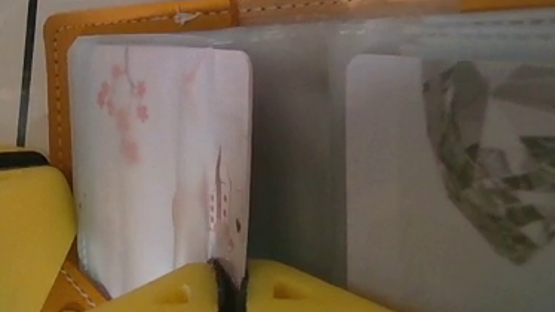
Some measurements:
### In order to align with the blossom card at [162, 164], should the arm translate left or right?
Left.

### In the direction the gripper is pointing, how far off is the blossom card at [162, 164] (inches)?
0.7 in.

